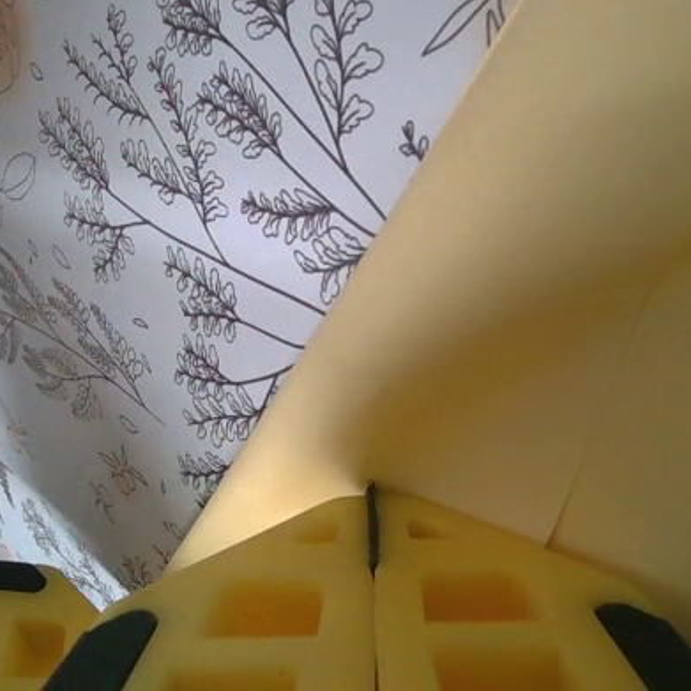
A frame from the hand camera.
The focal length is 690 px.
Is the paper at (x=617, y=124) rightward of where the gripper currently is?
Yes.
